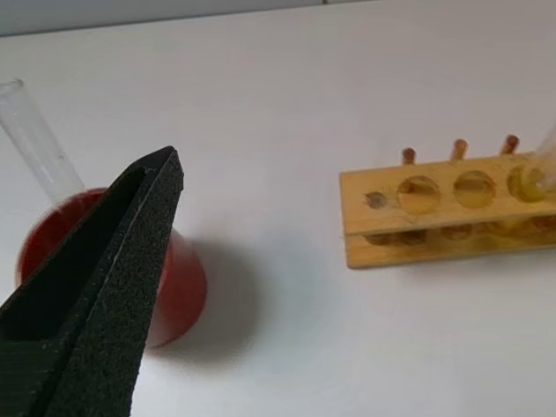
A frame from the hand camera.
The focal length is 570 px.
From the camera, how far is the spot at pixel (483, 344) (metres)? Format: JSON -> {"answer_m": 0.353}
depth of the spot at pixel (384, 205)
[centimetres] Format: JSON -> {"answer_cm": 30.5}
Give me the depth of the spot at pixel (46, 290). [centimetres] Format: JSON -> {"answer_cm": 8.7}
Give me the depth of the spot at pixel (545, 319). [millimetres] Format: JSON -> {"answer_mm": 351}
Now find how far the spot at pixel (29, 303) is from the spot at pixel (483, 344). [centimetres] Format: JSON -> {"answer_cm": 32.4}
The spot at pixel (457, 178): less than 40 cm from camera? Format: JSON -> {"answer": true}
